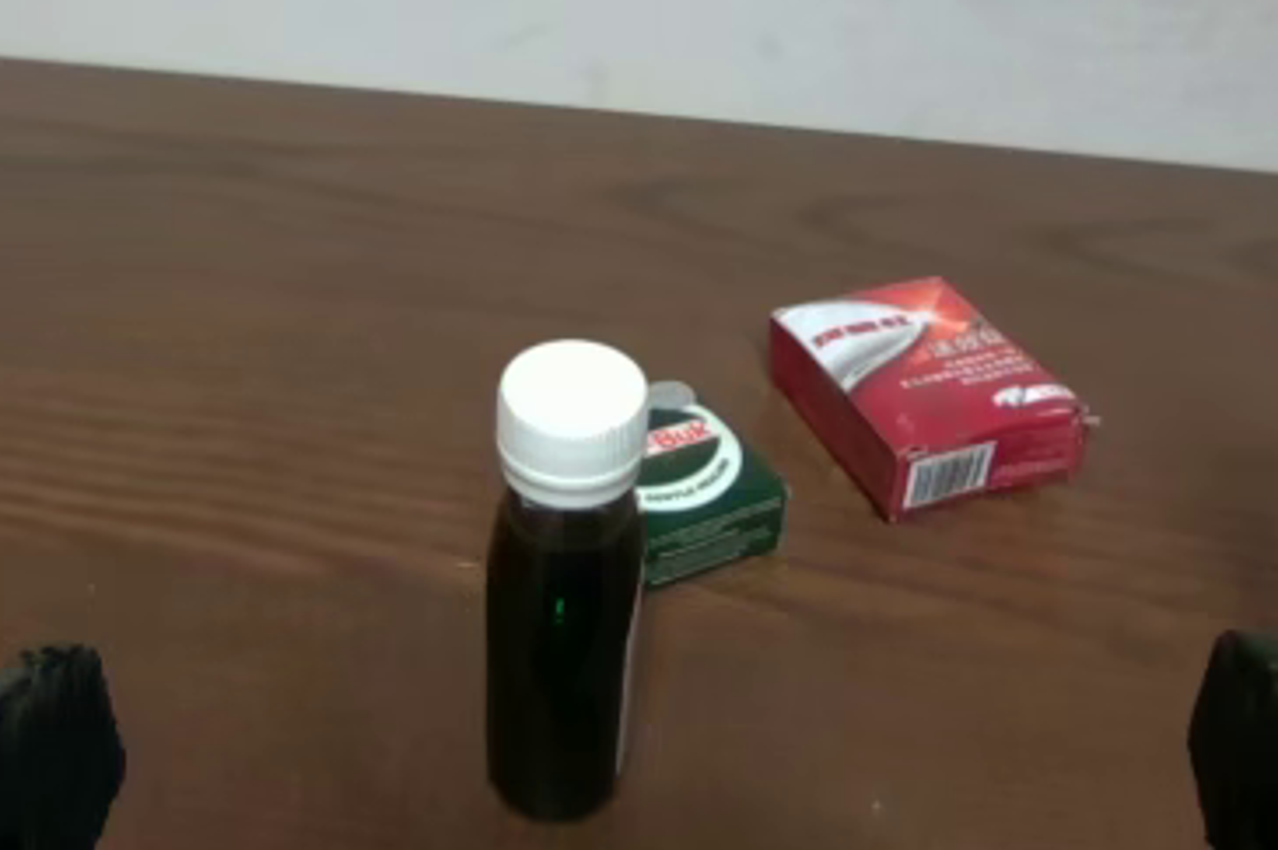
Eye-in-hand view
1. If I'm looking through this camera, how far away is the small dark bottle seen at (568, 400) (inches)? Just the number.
8.4
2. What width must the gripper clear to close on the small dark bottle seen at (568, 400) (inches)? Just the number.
1.2
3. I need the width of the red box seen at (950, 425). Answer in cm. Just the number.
7.6
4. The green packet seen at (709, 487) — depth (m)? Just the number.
0.324
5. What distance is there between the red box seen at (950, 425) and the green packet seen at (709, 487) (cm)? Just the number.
8.1
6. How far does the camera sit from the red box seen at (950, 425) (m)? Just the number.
0.348
